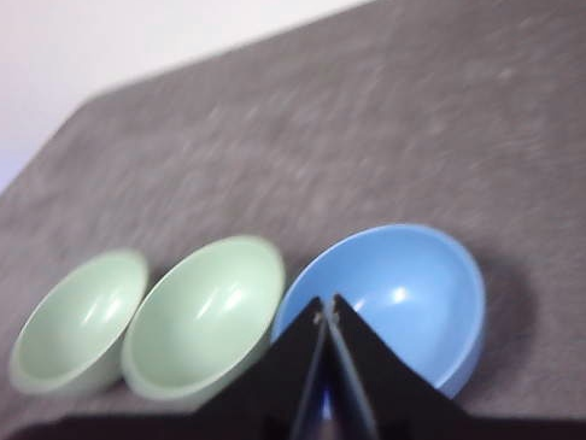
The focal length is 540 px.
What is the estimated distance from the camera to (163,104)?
88.4 centimetres

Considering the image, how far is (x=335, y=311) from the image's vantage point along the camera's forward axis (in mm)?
121

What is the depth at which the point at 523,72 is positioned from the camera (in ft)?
1.608

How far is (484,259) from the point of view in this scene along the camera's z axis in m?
0.377

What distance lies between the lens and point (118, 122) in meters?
0.927

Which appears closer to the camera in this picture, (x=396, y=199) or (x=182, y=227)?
(x=396, y=199)

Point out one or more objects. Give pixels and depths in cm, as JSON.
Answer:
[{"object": "blue bowl", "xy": [408, 291], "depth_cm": 37.4}, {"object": "pale green bowl", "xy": [80, 321], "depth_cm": 53.1}]

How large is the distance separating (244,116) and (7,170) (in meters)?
0.913

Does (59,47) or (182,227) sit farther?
(59,47)

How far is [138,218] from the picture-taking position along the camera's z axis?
66.1 centimetres

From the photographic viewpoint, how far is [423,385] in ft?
0.291

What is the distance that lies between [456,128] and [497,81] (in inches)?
2.63

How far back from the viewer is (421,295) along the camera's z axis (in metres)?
0.368

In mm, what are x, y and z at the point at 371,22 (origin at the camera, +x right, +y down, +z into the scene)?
(106, -266, 719)

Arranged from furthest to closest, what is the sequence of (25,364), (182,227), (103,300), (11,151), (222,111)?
(11,151) → (222,111) → (182,227) → (103,300) → (25,364)

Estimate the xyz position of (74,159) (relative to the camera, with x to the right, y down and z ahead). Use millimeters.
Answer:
(-351, -98, 902)

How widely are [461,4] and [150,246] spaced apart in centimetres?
45.7

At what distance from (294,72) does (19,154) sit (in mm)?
861
